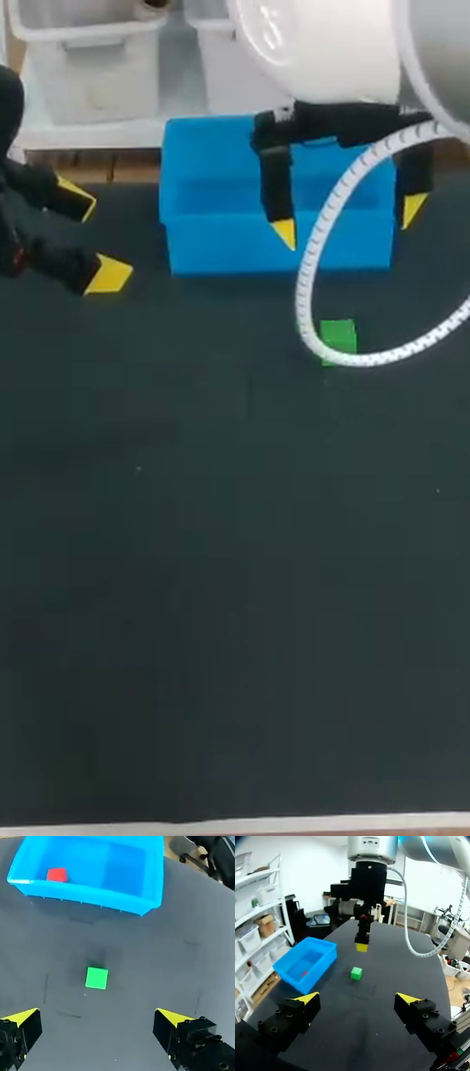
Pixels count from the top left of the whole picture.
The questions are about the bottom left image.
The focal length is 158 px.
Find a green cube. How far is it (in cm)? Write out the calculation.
Location: (96, 977)
Edge pixels: (95, 989), (98, 966)
Apparent size = sqrt((98 - 95)^2 + (989 - 966)^2) = 23 px
Real size: about 3.3 cm
Depth = focal length * real size / apparent size = 158 * 3.3 / 23 = 22.7 cm
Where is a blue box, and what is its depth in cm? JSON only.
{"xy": [99, 895], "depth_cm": 20.6}
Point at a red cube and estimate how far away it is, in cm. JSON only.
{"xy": [57, 874], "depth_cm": 22.1}
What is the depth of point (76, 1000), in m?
0.251
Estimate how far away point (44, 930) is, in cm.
24.8
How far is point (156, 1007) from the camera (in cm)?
26.3
